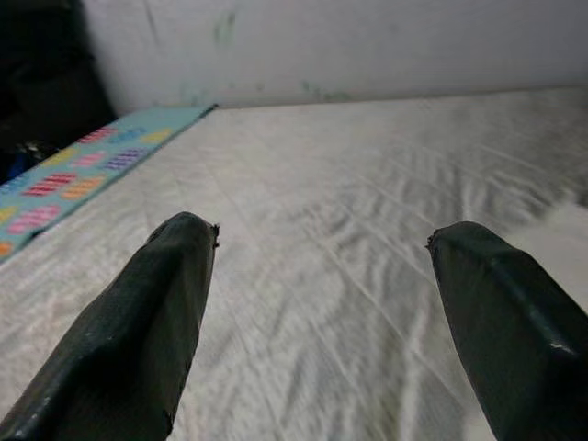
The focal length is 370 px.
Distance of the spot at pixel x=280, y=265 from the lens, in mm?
~655 millimeters

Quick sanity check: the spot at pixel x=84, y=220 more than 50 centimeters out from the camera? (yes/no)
Yes

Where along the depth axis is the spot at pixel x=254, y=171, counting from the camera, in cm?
~97.0 centimeters

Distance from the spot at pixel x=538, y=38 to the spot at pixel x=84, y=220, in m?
~1.272 meters

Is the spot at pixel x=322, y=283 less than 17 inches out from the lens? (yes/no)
No

